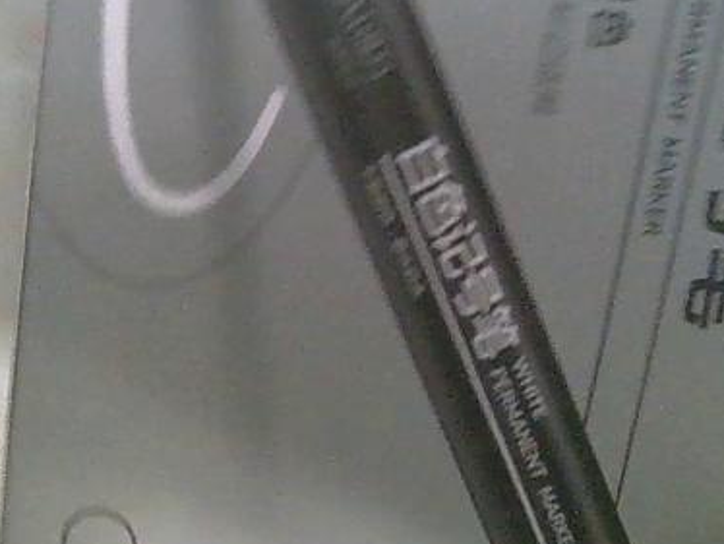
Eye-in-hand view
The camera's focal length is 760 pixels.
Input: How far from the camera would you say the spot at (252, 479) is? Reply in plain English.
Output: 8.6 cm or so.
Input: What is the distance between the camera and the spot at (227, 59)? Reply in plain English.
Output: About 7.7 cm from the camera.
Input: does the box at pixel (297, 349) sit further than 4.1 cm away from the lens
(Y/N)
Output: Y
